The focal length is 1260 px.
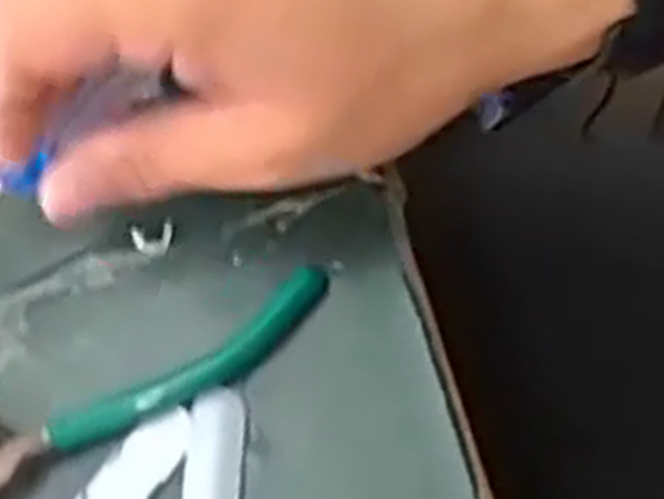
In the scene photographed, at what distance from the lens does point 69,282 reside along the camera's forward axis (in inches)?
14.17

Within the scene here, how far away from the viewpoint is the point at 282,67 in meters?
0.283

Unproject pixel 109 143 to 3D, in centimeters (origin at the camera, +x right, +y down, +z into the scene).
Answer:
(-5.4, -2.6, 31.1)

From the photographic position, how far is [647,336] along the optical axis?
484 millimetres

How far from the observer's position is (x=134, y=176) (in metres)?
0.314

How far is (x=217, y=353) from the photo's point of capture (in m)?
0.344

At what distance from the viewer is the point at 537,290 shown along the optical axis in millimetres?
491

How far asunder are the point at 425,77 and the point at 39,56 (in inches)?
3.47

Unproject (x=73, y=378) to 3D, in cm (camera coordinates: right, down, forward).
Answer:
(-7.1, 3.5, 35.0)

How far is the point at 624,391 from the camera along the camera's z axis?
48.9 centimetres

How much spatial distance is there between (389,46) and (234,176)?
0.169 feet

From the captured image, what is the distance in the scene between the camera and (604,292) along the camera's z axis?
487mm

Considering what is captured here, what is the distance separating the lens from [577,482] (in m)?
0.494

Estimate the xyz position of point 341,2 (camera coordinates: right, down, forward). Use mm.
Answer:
(2, -55, 284)
